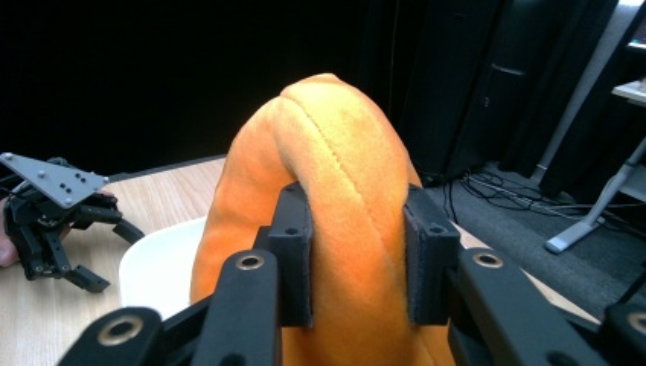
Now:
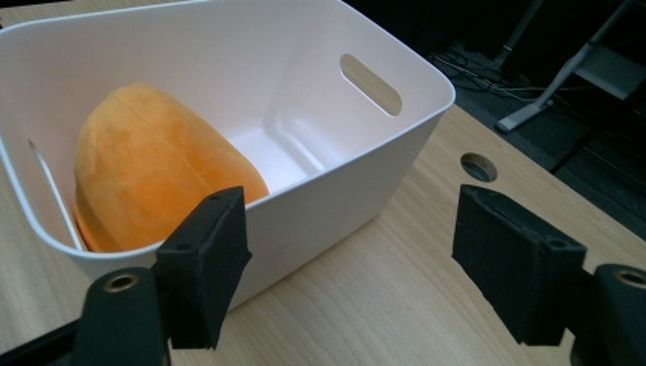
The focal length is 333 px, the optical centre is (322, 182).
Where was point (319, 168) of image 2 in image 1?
hidden
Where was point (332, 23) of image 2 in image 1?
hidden
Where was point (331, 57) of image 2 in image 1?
hidden
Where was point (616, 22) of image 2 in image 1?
out of view
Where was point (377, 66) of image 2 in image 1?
hidden
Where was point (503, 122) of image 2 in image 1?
[553, 242]
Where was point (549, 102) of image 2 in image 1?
[600, 220]
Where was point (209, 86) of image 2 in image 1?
hidden
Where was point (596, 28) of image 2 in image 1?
[631, 148]
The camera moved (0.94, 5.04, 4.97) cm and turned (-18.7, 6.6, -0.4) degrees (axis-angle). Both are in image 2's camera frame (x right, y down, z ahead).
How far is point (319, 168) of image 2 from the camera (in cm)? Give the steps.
In image 1: hidden, so can't triangulate
Depth ≈ 35.7 cm
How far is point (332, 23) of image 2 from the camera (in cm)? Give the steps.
In image 1: hidden, so can't triangulate
Depth ≈ 30.8 cm
